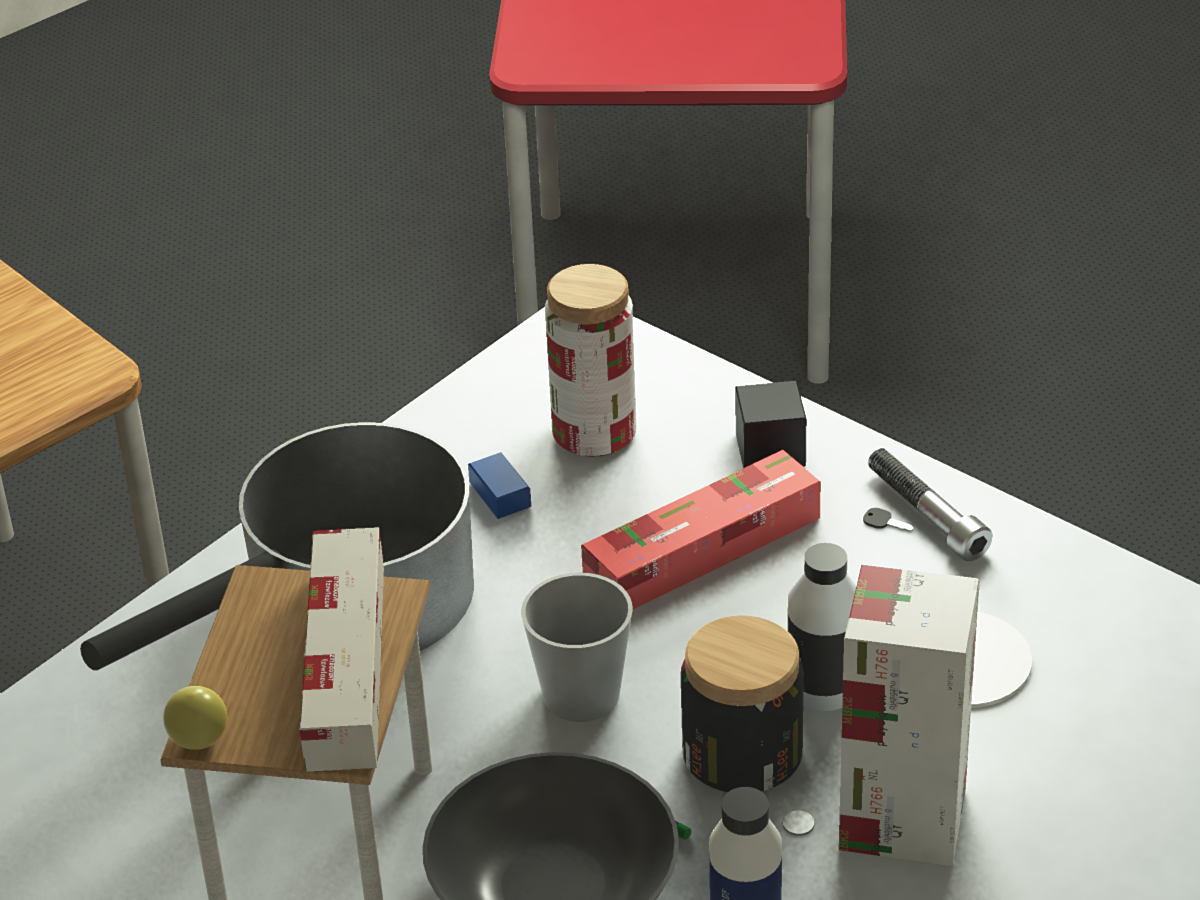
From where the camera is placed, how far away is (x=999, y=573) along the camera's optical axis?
208.2cm

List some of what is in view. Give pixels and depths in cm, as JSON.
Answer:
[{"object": "coin", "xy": [798, 823], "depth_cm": 188.9}, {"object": "bottle", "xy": [821, 623], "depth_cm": 192.2}]

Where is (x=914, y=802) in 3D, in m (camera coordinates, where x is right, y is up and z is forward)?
(0.208, -0.233, 1.825)

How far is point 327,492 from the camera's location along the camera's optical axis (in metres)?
2.129

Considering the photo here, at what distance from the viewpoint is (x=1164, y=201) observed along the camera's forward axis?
3.936 metres

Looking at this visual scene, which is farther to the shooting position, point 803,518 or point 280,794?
point 803,518

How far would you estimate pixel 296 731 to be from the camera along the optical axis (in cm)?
174.5

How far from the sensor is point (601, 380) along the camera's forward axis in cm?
215.3

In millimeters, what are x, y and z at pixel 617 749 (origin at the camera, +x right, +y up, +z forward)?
(12, -212, 1953)

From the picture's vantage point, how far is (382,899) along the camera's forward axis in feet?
5.940

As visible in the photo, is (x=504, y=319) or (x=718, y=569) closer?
(x=718, y=569)

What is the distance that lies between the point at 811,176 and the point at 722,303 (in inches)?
15.04

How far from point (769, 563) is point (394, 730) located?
324mm

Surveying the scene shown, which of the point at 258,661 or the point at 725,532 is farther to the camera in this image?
the point at 725,532

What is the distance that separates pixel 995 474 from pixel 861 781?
1699 mm

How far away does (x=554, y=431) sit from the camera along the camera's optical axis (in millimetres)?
2211

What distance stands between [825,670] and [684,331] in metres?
1.816

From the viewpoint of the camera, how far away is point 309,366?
3.708 m
